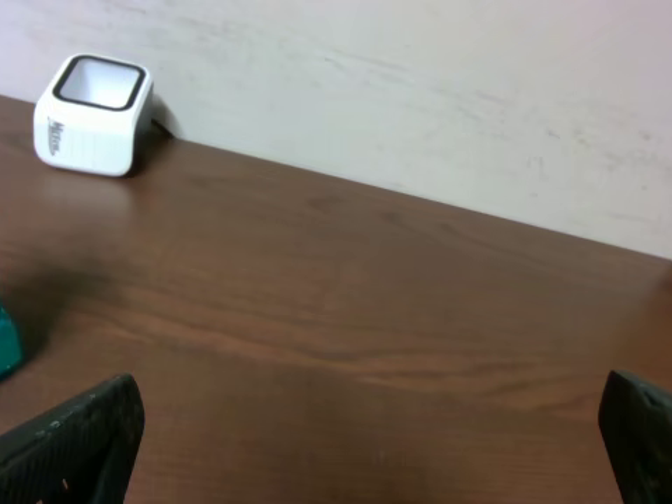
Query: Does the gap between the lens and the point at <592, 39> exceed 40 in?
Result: No
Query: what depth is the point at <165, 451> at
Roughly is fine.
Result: 25 cm
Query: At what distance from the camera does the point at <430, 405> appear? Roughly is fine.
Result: 32 cm
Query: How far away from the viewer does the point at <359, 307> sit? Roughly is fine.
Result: 39 cm
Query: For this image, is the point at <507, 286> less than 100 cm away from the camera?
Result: Yes
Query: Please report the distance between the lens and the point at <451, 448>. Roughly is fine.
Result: 29 cm
